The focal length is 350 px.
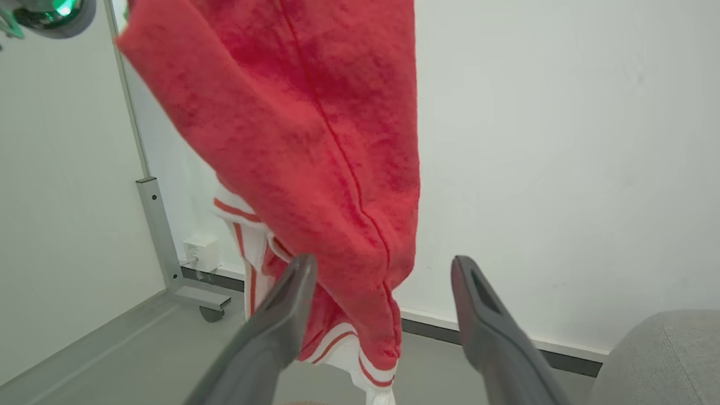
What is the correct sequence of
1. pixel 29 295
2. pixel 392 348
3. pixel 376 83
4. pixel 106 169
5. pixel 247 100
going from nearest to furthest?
1. pixel 247 100
2. pixel 376 83
3. pixel 392 348
4. pixel 29 295
5. pixel 106 169

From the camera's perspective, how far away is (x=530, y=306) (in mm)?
684

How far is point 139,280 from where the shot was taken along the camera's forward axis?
87.7cm

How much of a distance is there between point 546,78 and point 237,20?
0.589 m

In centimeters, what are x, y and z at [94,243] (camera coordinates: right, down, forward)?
(-58.2, 9.0, 78.3)

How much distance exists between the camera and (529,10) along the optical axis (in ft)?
1.830

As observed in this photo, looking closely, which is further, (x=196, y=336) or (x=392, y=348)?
(x=196, y=336)

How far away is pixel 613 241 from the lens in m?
0.583

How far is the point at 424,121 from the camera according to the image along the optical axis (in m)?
0.684

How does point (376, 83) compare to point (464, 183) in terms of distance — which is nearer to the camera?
point (376, 83)

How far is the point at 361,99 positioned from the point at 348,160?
0.079 ft

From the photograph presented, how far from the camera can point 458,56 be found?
62.5cm

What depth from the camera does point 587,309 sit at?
634 mm

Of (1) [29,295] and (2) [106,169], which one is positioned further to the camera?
(2) [106,169]

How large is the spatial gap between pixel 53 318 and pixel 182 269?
39.9 cm

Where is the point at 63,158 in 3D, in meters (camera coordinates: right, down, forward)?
(-0.585, -0.086, 0.721)

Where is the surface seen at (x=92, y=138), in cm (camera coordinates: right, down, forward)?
(-55.9, -13.2, 76.6)

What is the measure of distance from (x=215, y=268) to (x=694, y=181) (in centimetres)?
114.9

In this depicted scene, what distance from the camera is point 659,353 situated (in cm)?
33.1

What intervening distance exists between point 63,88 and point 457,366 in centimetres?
98.1

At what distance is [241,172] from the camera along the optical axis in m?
0.120

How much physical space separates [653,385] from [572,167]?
0.380 meters

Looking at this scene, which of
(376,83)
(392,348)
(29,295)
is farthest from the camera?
(29,295)
